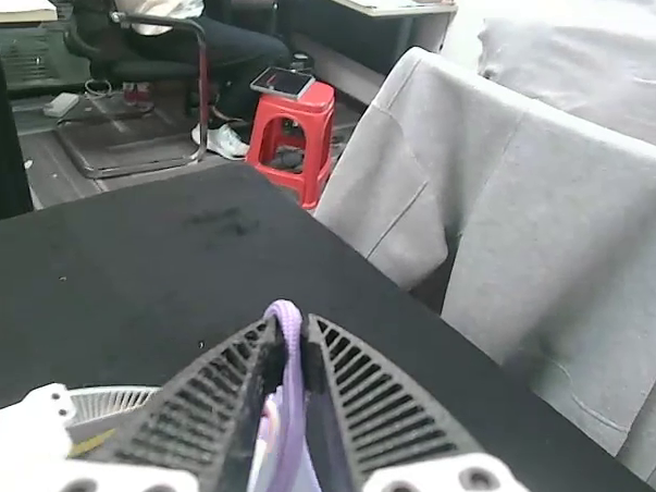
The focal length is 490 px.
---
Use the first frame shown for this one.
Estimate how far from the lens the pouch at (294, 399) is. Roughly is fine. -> 14 cm
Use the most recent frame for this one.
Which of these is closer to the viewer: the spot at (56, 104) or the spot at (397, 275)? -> the spot at (397, 275)
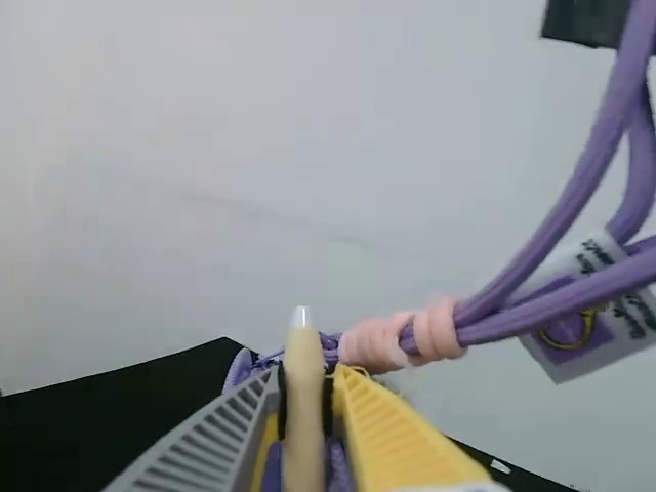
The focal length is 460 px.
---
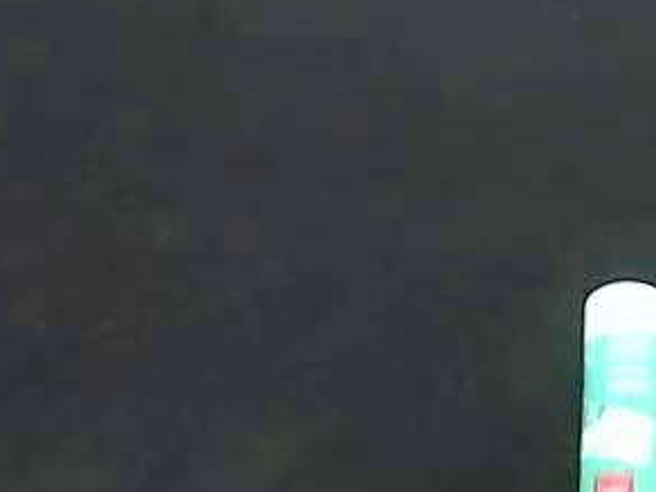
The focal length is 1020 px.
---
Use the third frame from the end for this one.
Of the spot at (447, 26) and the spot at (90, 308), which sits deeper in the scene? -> the spot at (447, 26)
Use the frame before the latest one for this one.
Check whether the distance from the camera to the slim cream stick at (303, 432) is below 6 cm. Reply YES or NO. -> NO
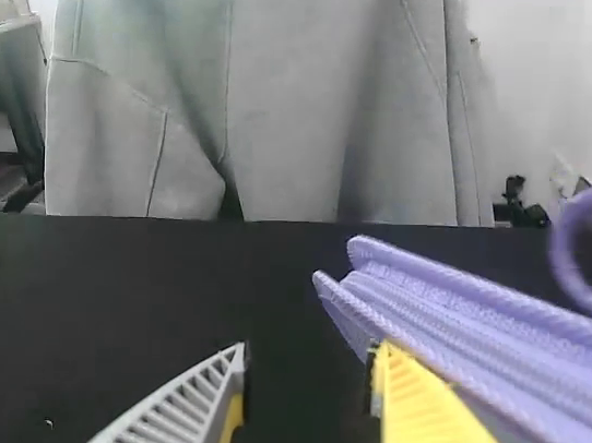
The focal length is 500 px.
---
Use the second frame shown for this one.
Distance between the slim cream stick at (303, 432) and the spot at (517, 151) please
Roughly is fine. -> 59 cm
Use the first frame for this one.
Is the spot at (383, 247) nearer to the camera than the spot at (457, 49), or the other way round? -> the spot at (383, 247)
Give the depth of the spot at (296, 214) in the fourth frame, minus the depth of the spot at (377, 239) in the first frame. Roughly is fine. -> -13 cm
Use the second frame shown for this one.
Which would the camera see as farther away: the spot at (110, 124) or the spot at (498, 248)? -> the spot at (110, 124)
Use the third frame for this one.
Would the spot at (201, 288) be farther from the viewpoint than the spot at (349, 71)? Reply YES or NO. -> NO
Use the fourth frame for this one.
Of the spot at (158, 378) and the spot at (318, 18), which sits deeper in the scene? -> the spot at (318, 18)
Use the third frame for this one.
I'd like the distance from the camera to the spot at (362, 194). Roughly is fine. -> 27 cm
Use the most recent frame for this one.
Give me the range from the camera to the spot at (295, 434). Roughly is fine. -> 32 cm
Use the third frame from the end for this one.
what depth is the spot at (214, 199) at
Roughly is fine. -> 87 cm
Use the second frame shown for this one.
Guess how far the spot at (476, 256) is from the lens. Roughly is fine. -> 64 cm
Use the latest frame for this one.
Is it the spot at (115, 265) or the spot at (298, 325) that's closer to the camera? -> the spot at (298, 325)
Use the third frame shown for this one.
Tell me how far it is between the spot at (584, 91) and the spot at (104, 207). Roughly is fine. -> 14 cm
